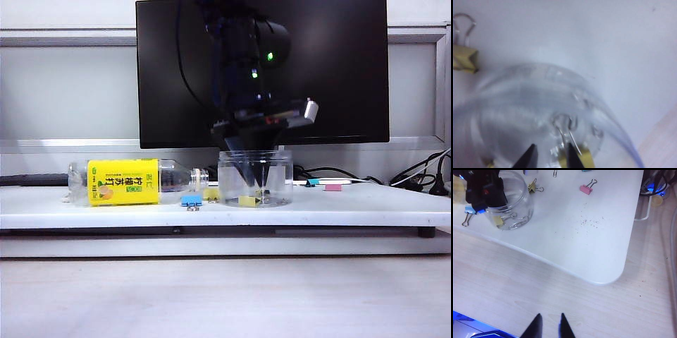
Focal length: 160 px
Input: How close are the fingertips to the pink clip at pixel (587, 188), distance-wise (m)? Return JSON.
Output: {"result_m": 0.338}
Input: Which way, and how far, should the hand shift sideways to be centered on the box at pixel (520, 203) (m)? Return JSON. Positive means right.
Output: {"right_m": -0.091}
Input: Teleop check — nudging the hand 0.4 metres forward, would it still be short of the box at pixel (520, 203)? Return JSON.
Output: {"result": false}
